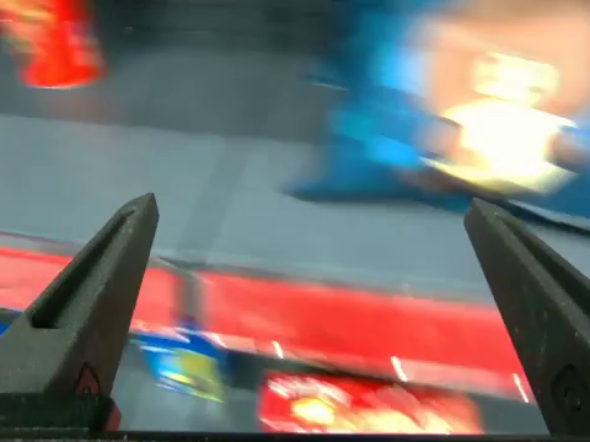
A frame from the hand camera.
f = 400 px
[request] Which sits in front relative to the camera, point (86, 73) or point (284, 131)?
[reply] point (284, 131)
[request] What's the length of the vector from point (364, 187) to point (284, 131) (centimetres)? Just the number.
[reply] 11.3
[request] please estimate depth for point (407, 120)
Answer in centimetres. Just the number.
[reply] 19.7
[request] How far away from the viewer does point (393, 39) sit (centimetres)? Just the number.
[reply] 19.8
